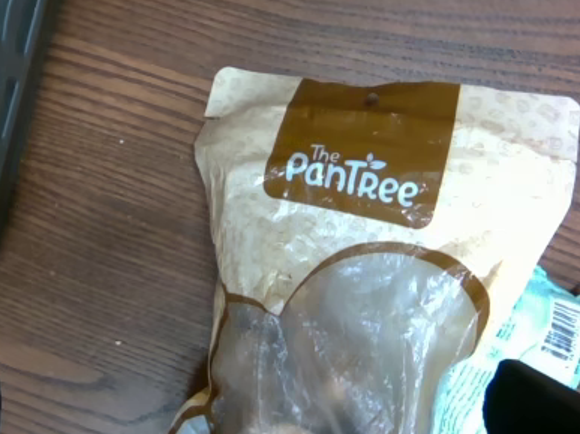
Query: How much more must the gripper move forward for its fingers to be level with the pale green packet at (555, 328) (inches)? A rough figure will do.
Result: 4 in or so.
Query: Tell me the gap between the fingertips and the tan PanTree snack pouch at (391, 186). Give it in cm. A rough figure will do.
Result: It measures 13 cm.
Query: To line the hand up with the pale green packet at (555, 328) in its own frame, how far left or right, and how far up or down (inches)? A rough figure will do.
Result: Shift 6 in right and 3 in down.
